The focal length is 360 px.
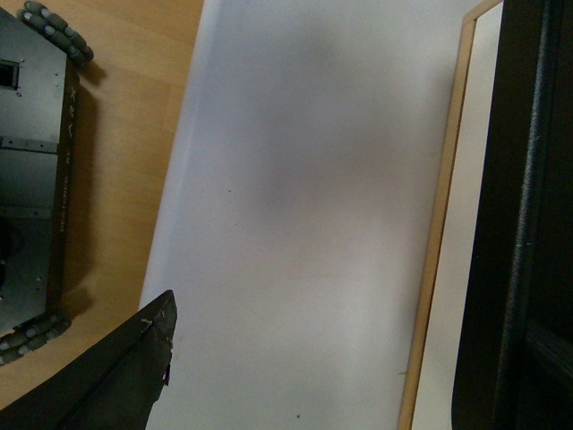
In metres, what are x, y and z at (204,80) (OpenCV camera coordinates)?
(-0.050, -0.085, 0.217)

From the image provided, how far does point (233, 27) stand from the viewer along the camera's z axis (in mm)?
224

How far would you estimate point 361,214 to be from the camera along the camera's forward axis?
0.250 meters

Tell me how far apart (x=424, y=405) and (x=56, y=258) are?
815mm

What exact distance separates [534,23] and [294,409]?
9.13 inches

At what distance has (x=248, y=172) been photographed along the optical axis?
225 millimetres

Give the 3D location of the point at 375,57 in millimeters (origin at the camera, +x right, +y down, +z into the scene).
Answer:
(64, -117, 256)

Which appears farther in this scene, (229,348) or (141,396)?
(229,348)

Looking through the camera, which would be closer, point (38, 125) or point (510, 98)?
point (510, 98)

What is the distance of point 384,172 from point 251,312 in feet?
0.443

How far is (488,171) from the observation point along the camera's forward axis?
9.6cm

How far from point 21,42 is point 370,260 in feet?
2.753

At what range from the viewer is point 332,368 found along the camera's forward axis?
0.790ft

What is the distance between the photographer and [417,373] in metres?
0.251

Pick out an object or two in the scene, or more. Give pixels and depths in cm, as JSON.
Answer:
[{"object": "handle", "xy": [524, 216], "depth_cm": 8.4}]

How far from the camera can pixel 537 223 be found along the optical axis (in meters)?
0.083

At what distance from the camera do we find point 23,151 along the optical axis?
708 mm
